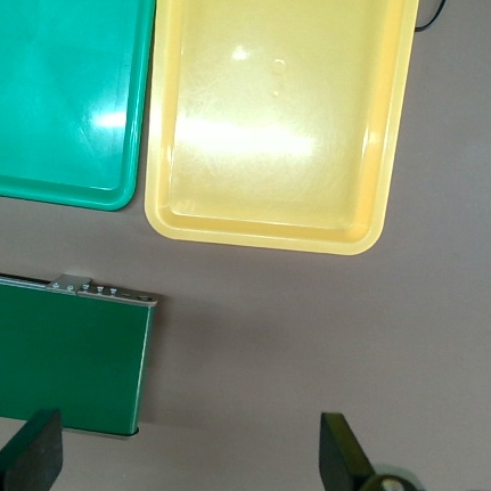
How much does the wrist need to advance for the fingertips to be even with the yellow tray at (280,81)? ~13.6 in
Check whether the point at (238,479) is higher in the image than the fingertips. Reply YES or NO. NO
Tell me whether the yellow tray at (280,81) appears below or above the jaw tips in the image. above
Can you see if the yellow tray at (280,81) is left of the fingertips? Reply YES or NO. NO
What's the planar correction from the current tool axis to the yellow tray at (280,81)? right 3.0 in, up 8.7 in
